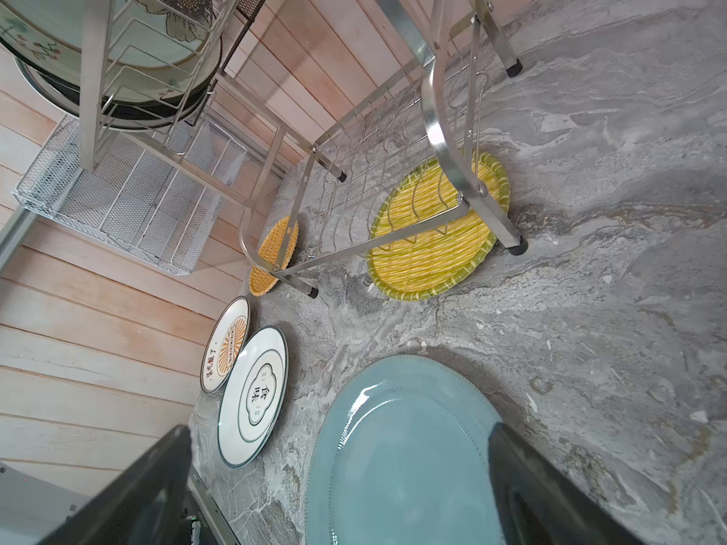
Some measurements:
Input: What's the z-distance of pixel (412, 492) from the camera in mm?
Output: Approx. 258 millimeters.
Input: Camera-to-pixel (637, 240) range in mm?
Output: Approx. 231 millimeters.
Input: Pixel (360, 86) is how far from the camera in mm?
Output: Approx. 615 millimeters.
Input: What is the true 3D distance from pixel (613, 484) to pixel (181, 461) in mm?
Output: Approx. 231 millimeters.
